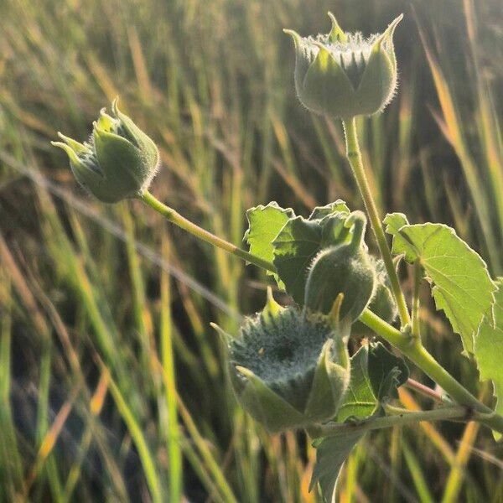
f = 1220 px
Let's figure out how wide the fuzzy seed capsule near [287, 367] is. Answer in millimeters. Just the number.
20

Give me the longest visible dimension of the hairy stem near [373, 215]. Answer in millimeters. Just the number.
33

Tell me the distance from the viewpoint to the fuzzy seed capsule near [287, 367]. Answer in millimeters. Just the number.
163

